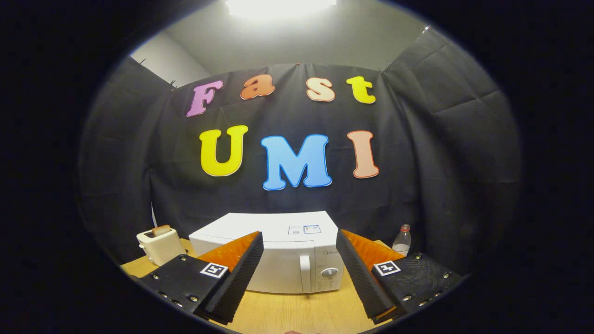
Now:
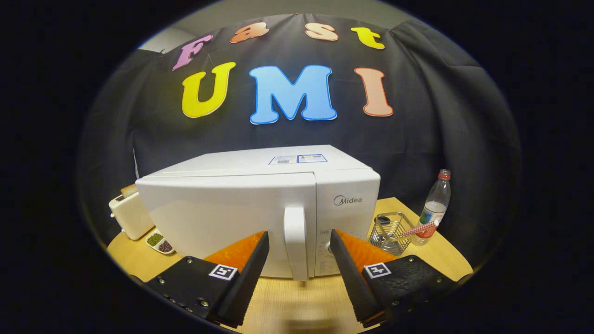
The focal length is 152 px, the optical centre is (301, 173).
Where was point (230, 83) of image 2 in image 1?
[245, 148]
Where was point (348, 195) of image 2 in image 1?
[331, 250]
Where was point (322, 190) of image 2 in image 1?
[318, 249]
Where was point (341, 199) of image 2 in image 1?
[327, 252]
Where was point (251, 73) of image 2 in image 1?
[262, 142]
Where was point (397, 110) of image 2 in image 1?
[382, 169]
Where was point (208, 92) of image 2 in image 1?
[225, 154]
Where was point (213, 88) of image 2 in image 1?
[229, 151]
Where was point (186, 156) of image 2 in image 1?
[206, 207]
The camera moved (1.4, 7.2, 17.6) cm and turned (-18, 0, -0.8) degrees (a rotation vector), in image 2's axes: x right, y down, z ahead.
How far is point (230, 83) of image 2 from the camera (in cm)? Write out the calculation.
Match in image 1: (245, 148)
Lens distortion: too large to triangulate
Depth by eye ≈ 50.1 cm
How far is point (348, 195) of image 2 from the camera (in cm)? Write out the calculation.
Match in image 1: (331, 250)
Lens distortion: too large to triangulate
Depth by eye ≈ 14.3 cm
